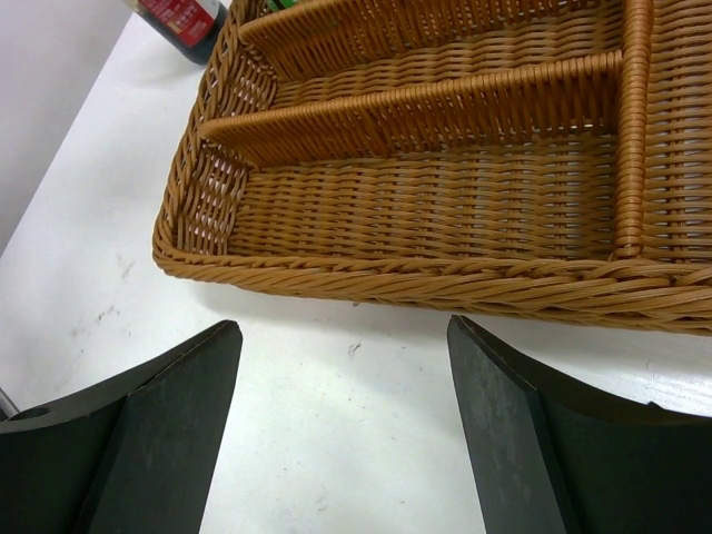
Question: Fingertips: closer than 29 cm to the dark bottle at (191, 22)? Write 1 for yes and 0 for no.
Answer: 0

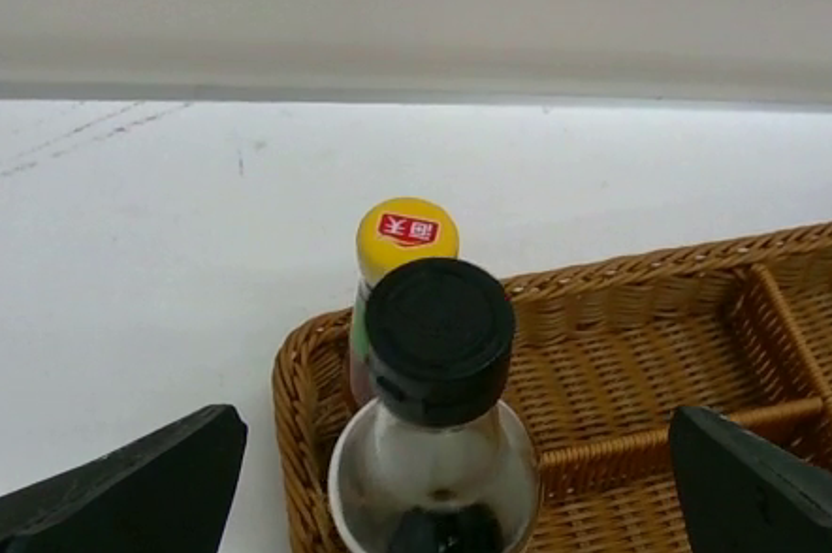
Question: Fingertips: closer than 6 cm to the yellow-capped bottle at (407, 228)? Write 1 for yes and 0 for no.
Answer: 0

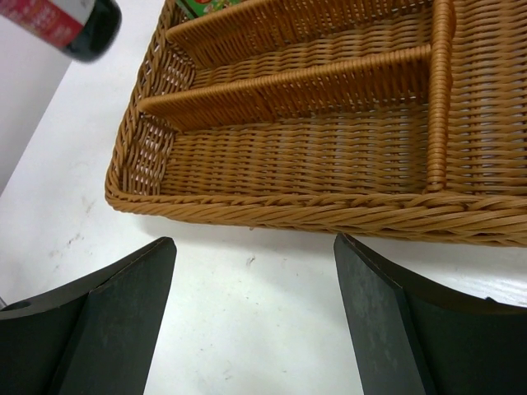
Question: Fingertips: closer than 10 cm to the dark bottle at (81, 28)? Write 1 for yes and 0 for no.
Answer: 0

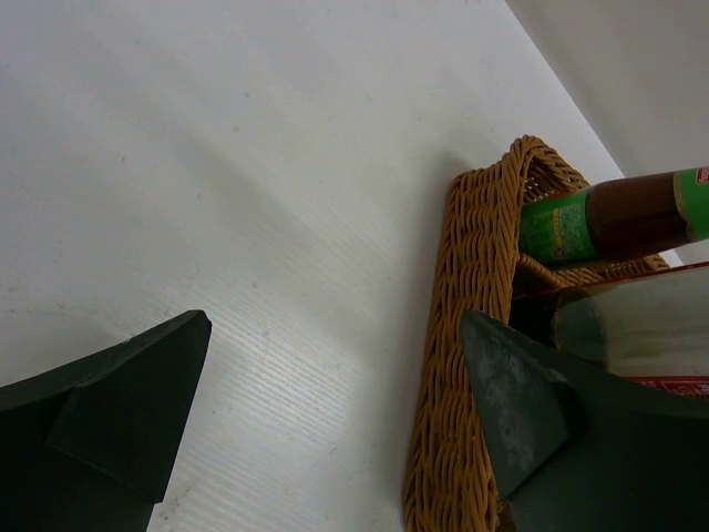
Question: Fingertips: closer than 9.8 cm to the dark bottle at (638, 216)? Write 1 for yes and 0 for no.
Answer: 0

